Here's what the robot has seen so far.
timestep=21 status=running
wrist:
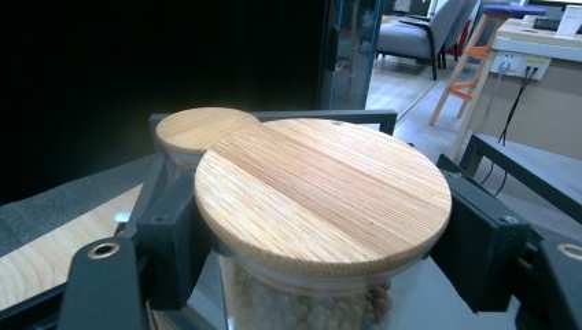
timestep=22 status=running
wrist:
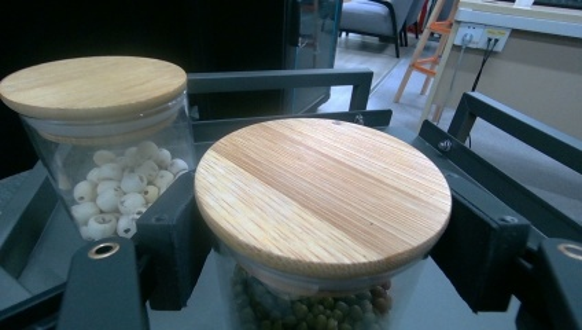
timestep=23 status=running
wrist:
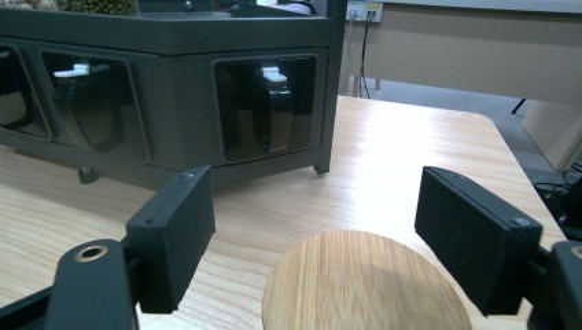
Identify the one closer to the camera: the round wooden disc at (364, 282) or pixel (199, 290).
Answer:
the round wooden disc at (364, 282)
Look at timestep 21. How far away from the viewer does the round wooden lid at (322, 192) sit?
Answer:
0.07 m
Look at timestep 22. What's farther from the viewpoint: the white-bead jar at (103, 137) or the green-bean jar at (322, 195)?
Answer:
the white-bead jar
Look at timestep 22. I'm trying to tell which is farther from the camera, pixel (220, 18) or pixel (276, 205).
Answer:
pixel (220, 18)
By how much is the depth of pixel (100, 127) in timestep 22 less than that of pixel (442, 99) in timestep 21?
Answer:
2.09 m
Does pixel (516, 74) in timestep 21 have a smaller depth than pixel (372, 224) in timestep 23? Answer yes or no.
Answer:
no
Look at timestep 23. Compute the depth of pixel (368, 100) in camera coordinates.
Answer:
0.44 m
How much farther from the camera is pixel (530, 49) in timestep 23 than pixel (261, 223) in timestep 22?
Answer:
1.31 m
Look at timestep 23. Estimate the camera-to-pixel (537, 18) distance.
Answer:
1.31 m
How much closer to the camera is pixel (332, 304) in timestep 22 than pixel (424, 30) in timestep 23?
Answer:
1.40 m
